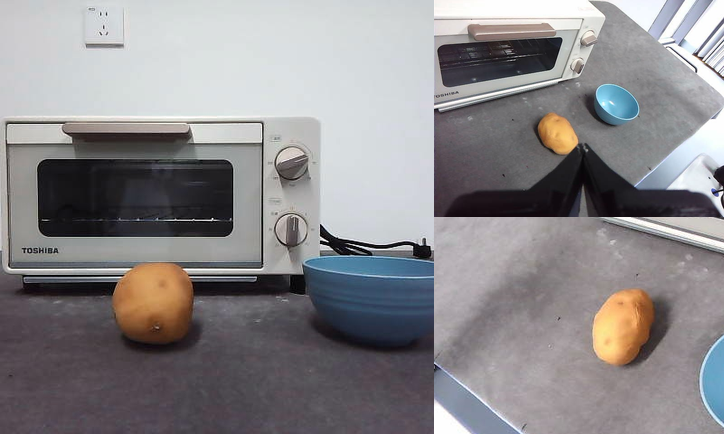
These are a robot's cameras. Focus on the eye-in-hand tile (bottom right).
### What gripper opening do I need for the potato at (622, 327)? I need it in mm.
Around 65 mm across.

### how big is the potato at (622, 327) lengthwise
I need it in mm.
My estimate is 94 mm.

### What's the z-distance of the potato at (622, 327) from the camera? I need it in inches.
The potato at (622, 327) sits about 16.9 in away.

